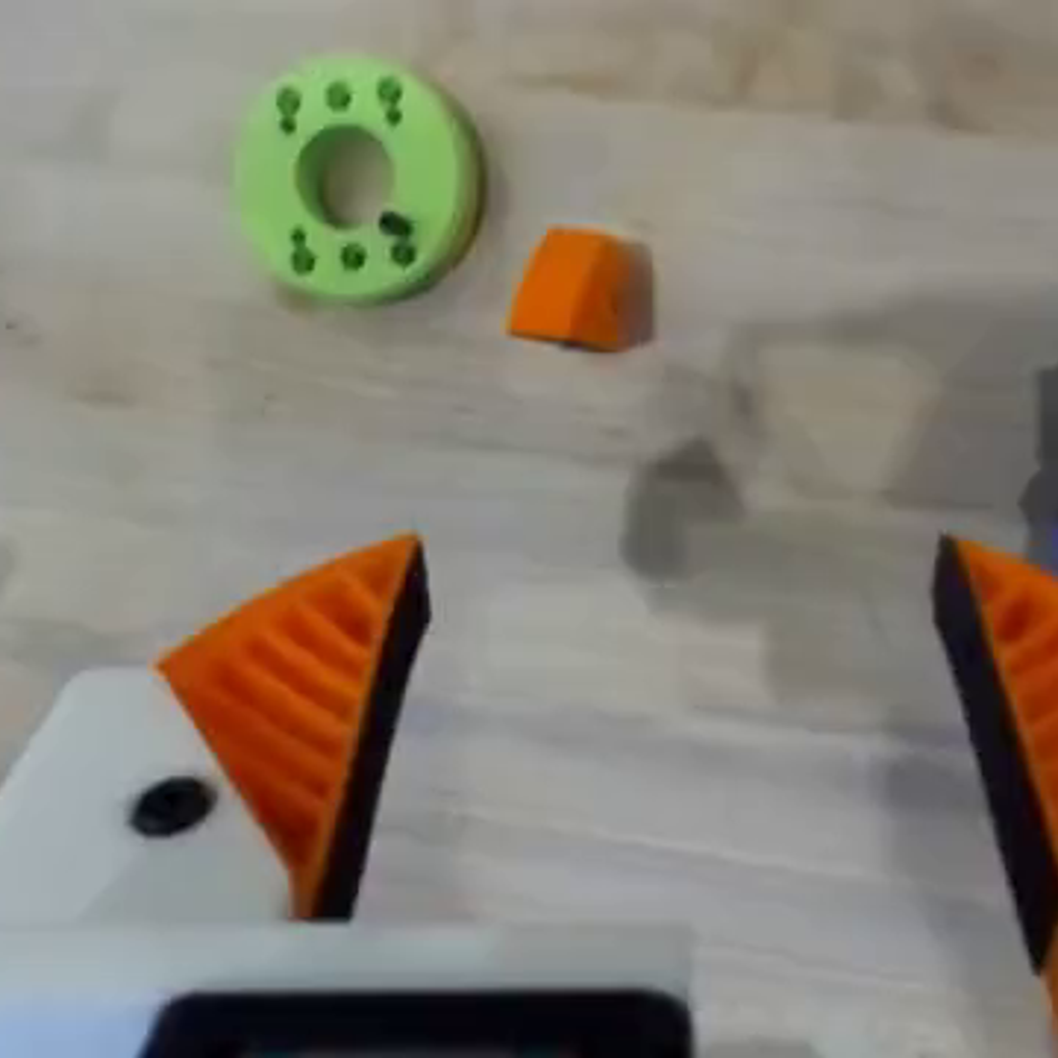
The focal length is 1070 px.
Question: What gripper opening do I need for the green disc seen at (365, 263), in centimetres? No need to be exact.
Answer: Approx. 9 centimetres.

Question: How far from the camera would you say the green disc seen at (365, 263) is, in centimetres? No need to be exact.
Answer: Approx. 39 centimetres.

